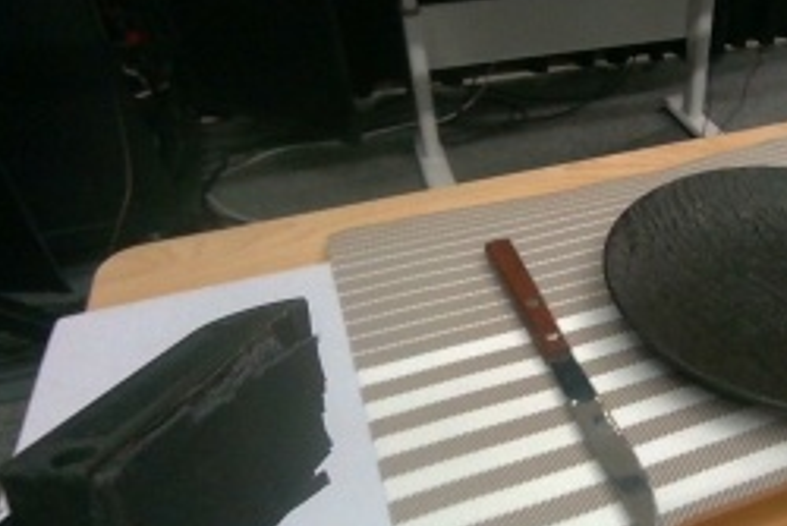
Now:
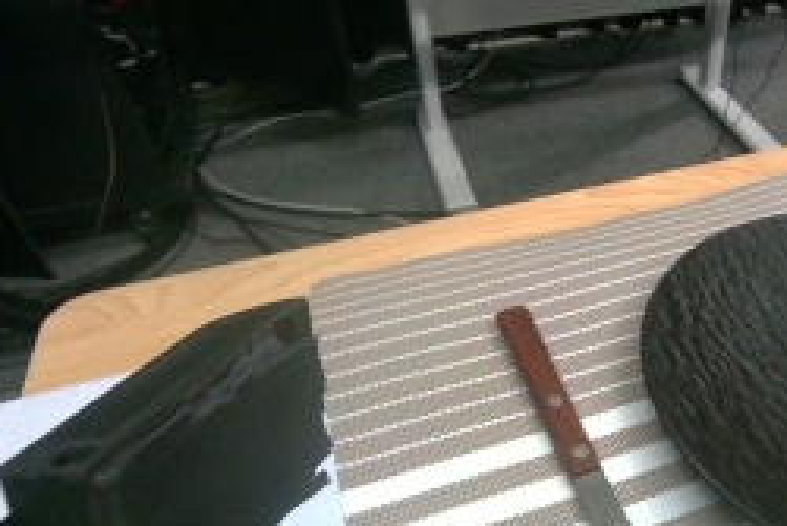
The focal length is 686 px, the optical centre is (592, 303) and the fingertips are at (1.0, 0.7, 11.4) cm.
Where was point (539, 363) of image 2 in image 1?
[521, 279]
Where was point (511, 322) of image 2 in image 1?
[497, 250]
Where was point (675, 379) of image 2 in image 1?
[631, 285]
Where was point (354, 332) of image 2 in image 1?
[363, 263]
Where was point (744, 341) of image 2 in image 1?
[690, 260]
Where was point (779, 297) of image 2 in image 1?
[721, 229]
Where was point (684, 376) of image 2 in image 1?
[639, 283]
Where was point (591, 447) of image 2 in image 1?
[561, 335]
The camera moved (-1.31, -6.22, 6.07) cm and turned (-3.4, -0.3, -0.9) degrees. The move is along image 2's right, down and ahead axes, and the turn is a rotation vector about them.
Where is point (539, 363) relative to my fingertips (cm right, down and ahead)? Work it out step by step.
Match in image 1: (521, 279)
Lens distortion: small
With the camera's turn undone = (521, 279) rotated by (3.4, 0.3, 0.9) degrees = (525, 237)
Shift in y = 237 − 363 = -126 px
Pixels from centre = 237 − 303 = -66 px
Depth = (focal length × move down − pixels from centre × move ahead) / shift = (686 × (-6.22) − (-66) × 6.07) / (-126) = (-4266.92 − (-400.62)) / (-126) = -3866.3 / (-126) = 30.7 cm
Right of the camera = (x − centre x) × depth / focal length = (539 − 592) × 30.7 / 686 = -2.4 cm
Down from the camera = (y − centre y) × depth / focal length = (363 − 303) × 30.7 / 686 = 2.7 cm
Offset = (right, down, depth) − fingertips = (-2.4, 2.7, 30.7) − (1.0, 0.7, 11.4) = (-3.4, 2.0, 19.3) cm
Is that point where the fingertips would close? no
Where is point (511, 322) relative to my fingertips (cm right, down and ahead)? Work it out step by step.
Match in image 1: (497, 250)
Lens distortion: small
With the camera's turn undone = (497, 250) rotated by (3.4, 0.3, 0.9) degrees = (501, 207)
Shift in y = 207 − 322 = -115 px
Pixels from centre = 207 − 303 = -96 px
Depth = (focal length × move down − pixels from centre × move ahead) / shift = (686 × (-6.22) − (-96) × 6.07) / (-115) = (-4266.92 − (-582.72)) / (-115) = -3684.2 / (-115) = 32.0 cm
Right of the camera = (x − centre x) × depth / focal length = (511 − 592) × 32.0 / 686 = -3.8 cm
Down from the camera = (y − centre y) × depth / focal length = (322 − 303) × 32.0 / 686 = 0.9 cm
Offset = (right, down, depth) − fingertips = (-3.8, 0.9, 32.0) − (1.0, 0.7, 11.4) = (-4.8, 0.2, 20.6) cm
Is that point where the fingertips would close? no
